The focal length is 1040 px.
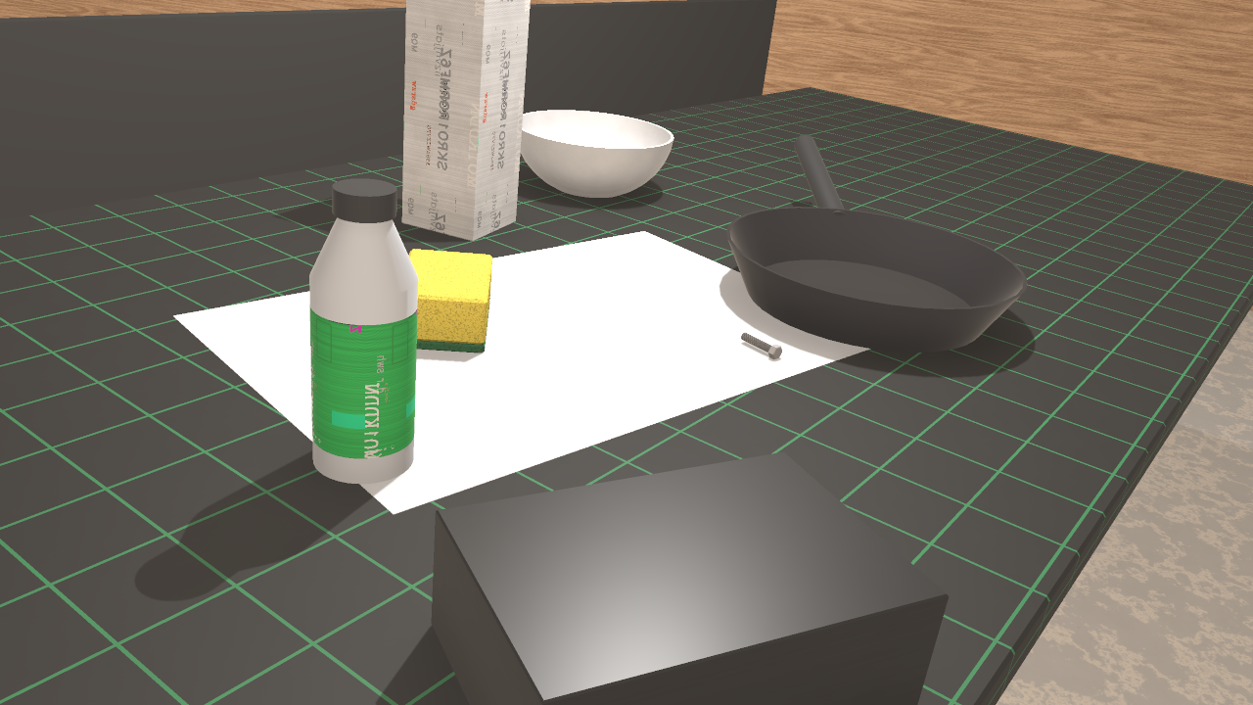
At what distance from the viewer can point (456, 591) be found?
40.2 cm

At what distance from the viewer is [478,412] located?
2.023 feet

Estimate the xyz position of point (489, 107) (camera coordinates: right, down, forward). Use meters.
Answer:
(-0.113, -0.203, 0.862)

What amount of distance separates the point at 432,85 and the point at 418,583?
1.683 feet

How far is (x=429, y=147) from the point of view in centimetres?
88.0

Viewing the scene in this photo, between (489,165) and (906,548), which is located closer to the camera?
(906,548)

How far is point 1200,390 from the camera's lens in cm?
262.9

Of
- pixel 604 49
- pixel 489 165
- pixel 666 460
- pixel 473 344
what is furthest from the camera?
pixel 604 49

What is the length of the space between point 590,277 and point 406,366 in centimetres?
34.0

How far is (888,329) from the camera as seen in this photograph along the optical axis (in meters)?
0.752

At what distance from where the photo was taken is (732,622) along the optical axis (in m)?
0.373

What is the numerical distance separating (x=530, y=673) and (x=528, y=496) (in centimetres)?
10.5

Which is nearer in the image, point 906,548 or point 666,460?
point 906,548

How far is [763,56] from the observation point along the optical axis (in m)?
1.872

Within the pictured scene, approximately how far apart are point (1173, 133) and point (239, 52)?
282.6 centimetres

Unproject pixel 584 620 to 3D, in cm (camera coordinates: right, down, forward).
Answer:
(-1.5, 9.4, 36.6)

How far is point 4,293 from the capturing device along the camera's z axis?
2.289ft
